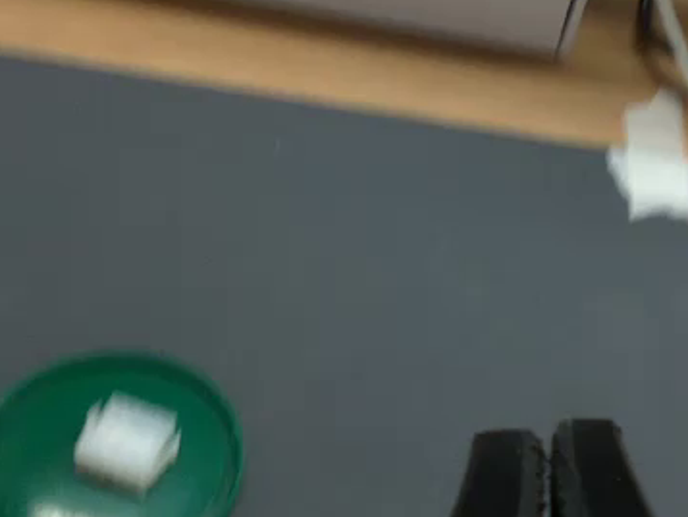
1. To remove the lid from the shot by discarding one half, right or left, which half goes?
left
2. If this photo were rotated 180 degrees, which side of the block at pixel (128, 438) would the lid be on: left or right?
right
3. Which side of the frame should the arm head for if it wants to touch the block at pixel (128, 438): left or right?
left
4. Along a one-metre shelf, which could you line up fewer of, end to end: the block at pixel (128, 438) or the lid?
the lid
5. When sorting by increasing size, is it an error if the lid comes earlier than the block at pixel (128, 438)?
yes
